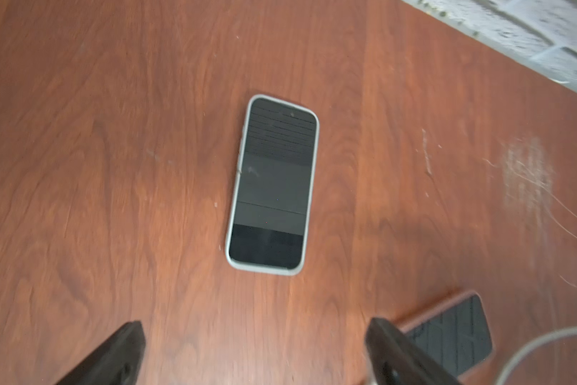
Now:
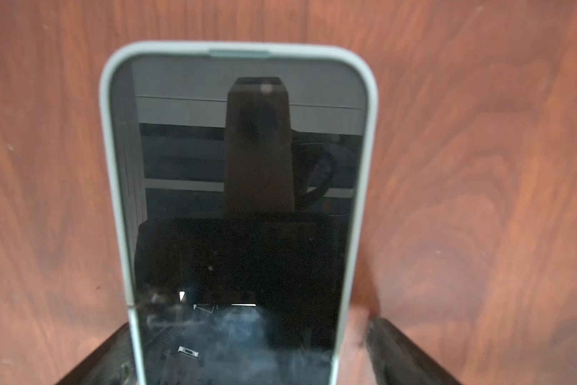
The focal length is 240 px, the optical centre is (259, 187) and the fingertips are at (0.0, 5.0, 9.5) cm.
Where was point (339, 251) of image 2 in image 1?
[309, 169]
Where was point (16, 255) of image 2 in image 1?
[189, 153]
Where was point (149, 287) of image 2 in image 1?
[248, 166]
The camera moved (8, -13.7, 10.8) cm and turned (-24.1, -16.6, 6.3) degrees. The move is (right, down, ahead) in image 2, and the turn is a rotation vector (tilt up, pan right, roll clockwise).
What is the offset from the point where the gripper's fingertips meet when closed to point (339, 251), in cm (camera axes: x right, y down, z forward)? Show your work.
In image 1: (309, 169)
Lens distortion: small
Corrected for the turn = (309, 169) rotated by (24.1, 16.6, -6.3) degrees = (394, 35)
Parallax in y = 35 − 251 = -216 px
Pixels from centre = 35 − 187 = -152 px
Depth = (focal length × move down − pixels from centre × move ahead) / parallax = (240 × (-13.7) − (-152) × 10.8) / (-216) = (-3288 − (-1641.6)) / (-216) = -1646.4 / (-216) = 7.6 cm
Right of the camera = (x − centre x) × depth / focal length = (339 − 259) × 7.6 / 240 = 2.5 cm
Down from the camera = (y − centre y) × depth / focal length = (251 − 187) × 7.6 / 240 = 2.0 cm
From the fingertips = (right, down, depth) − fingertips = (2.5, 2.0, 7.6) − (0.0, 5.0, 9.5) = (2.5, -3.0, -1.9) cm
Between the fingers? no
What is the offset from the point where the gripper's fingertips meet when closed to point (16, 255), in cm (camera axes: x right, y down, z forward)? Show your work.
In image 1: (189, 153)
Lens distortion: small
Corrected for the turn = (189, 153) rotated by (24.1, 16.6, -6.3) degrees = (246, 46)
Parallax in x = 246 − 16 = 230 px
Pixels from centre = 246 − 259 = -13 px
Depth = (focal length × move right − pixels from centre × move ahead) / parallax = (240 × 8 − (-13) × 10.8) / 230 = (1920 − (-140.4)) / 230 = 2060.4 / 230 = 9.0 cm
Right of the camera = (x − centre x) × depth / focal length = (16 − 259) × 9.0 / 240 = -9.1 cm
Down from the camera = (y − centre y) × depth / focal length = (255 − 187) × 9.0 / 240 = 2.5 cm
From the fingertips = (right, down, depth) − fingertips = (-9.1, 2.5, 9.0) − (0.0, 5.0, 9.5) = (-9.1, -2.5, -0.5) cm
Between the fingers? no
